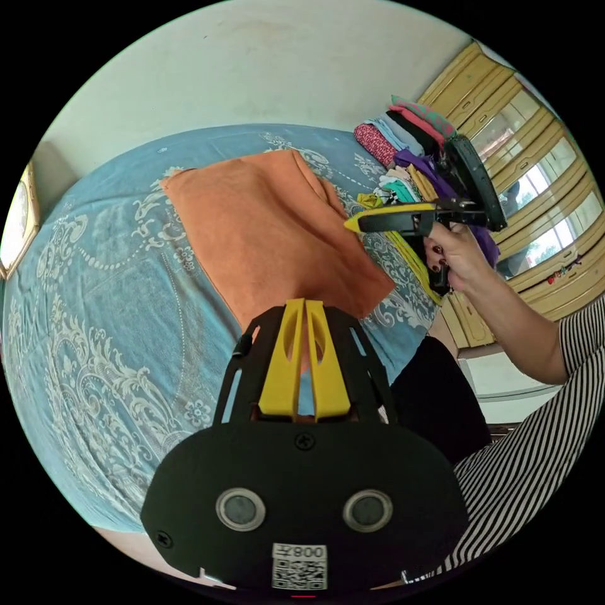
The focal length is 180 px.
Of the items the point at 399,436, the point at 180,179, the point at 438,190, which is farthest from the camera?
the point at 438,190

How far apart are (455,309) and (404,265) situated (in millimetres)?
1721

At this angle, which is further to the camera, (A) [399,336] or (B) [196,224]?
(A) [399,336]

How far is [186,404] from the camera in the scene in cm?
24.6

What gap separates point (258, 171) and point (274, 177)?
4.0 centimetres

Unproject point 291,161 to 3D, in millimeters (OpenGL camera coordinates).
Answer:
(-32, 345, -332)

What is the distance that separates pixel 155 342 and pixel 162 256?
186 millimetres

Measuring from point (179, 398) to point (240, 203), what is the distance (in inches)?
14.93

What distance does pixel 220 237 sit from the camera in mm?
280

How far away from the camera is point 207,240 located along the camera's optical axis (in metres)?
0.285

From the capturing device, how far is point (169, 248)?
12.34 inches

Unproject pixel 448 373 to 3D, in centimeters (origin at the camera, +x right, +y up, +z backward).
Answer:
(41.1, -18.7, -38.6)

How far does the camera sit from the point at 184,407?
0.797 ft

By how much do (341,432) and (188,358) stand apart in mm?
323

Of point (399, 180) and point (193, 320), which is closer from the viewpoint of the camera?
point (193, 320)

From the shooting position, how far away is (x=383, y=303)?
0.447 meters

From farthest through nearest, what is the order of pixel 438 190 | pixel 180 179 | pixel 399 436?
pixel 438 190, pixel 180 179, pixel 399 436

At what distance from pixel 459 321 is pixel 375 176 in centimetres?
185.0

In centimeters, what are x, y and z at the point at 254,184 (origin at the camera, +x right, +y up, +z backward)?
(-10.5, 25.8, -31.0)

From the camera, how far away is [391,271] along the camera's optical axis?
1.666 ft

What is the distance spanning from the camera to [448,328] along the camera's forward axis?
1.741m

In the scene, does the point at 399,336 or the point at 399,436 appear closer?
the point at 399,436

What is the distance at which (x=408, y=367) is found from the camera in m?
0.424
